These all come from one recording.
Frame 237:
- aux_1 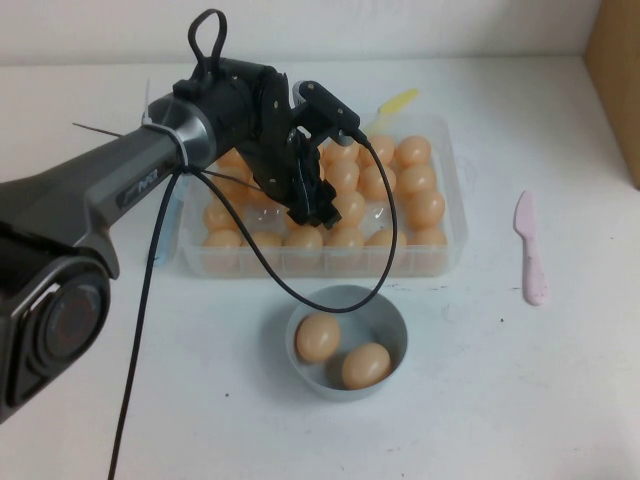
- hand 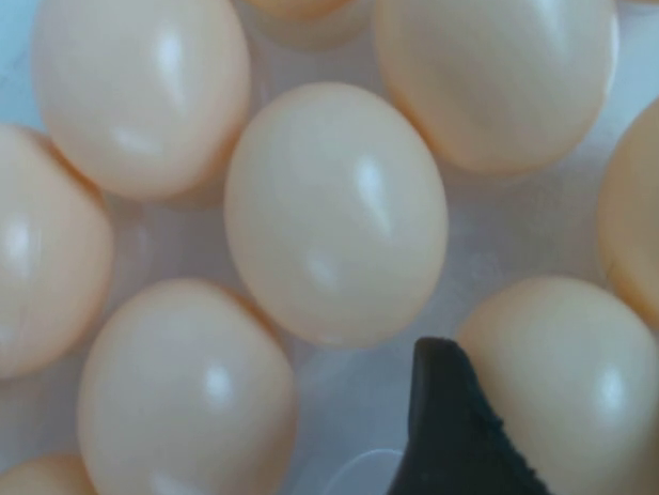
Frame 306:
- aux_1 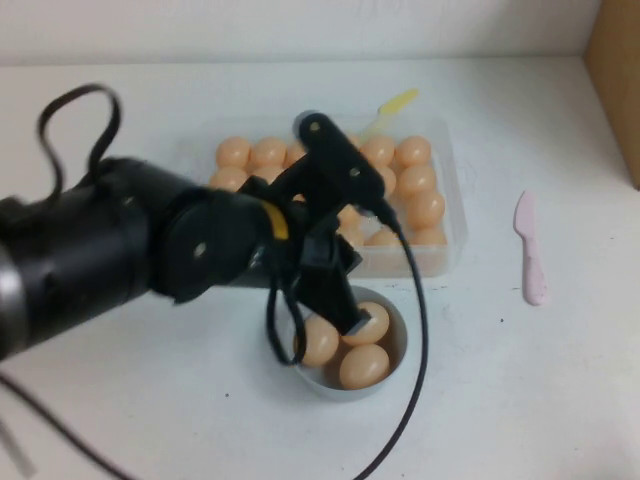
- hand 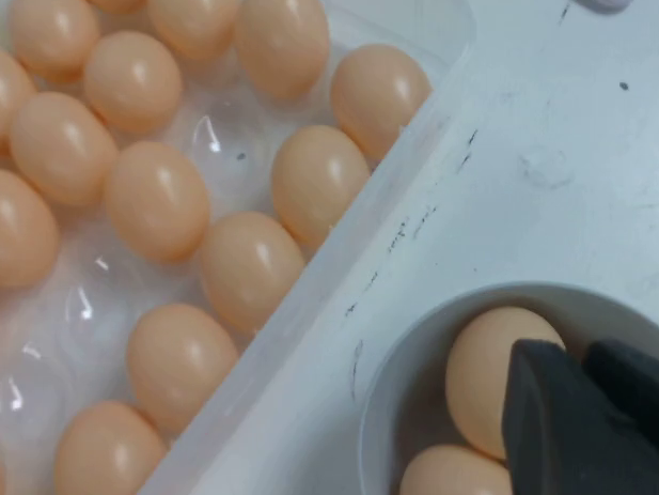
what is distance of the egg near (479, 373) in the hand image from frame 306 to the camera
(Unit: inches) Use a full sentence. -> The z-distance from the camera to the egg near (479, 373) in the hand image from frame 306 is 9 inches.
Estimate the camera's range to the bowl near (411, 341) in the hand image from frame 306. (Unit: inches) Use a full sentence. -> The depth of the bowl near (411, 341) in the hand image from frame 306 is 9 inches.
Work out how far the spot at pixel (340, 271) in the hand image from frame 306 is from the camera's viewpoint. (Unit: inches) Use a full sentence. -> Looking through the camera, the spot at pixel (340, 271) in the hand image from frame 306 is about 11 inches away.
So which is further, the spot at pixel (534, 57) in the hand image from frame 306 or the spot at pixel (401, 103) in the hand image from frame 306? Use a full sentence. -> Of the spot at pixel (534, 57) in the hand image from frame 306 and the spot at pixel (401, 103) in the hand image from frame 306, the one farther from the camera is the spot at pixel (534, 57) in the hand image from frame 306.
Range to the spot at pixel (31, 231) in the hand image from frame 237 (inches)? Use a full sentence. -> The camera sees the spot at pixel (31, 231) in the hand image from frame 237 at a depth of 5 inches.
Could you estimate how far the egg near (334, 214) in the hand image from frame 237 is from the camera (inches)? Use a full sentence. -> Relative to the camera, the egg near (334, 214) in the hand image from frame 237 sits at a depth of 4 inches.
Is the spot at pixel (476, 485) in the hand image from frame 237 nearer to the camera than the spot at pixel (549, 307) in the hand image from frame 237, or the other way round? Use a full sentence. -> Comparing the spot at pixel (549, 307) in the hand image from frame 237 with the spot at pixel (476, 485) in the hand image from frame 237, the nearer to the camera is the spot at pixel (476, 485) in the hand image from frame 237.
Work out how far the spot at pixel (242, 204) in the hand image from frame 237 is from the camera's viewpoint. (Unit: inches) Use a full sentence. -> The scene depth at the spot at pixel (242, 204) in the hand image from frame 237 is 5 inches.
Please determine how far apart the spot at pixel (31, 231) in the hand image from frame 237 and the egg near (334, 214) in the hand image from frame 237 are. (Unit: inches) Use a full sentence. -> The segment joining the spot at pixel (31, 231) in the hand image from frame 237 and the egg near (334, 214) in the hand image from frame 237 has a length of 2 inches.
